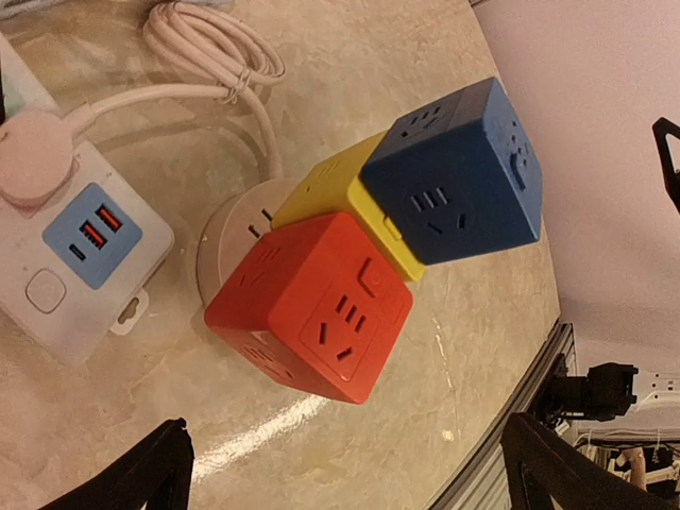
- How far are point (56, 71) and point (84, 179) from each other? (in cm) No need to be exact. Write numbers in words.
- Eight centimetres
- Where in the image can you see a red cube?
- (309, 307)
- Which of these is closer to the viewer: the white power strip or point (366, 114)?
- The white power strip
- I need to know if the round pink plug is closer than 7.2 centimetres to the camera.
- No
